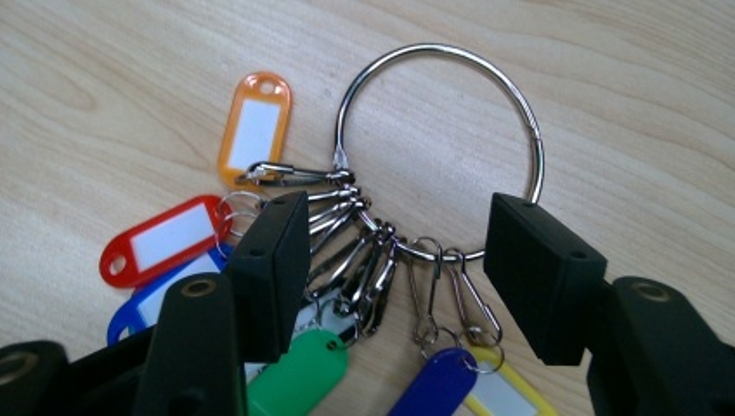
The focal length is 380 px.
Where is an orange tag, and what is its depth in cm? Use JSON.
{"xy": [260, 101], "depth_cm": 14.3}
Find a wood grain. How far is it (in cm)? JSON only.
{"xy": [123, 71], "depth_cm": 14.1}
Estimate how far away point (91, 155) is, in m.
0.136
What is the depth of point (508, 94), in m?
0.157
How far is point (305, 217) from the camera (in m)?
0.101
